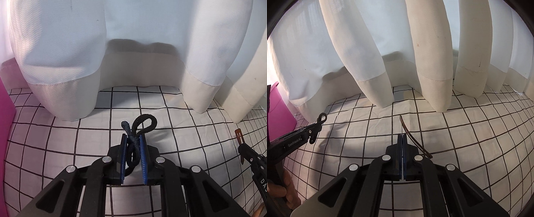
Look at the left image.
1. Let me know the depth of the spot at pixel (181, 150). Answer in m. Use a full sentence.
The z-distance from the camera to the spot at pixel (181, 150) is 0.171 metres.
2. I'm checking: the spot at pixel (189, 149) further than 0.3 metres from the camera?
no
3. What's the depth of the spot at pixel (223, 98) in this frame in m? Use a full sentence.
The spot at pixel (223, 98) appears at a camera distance of 0.213 metres.
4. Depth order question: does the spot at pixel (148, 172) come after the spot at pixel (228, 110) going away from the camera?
no
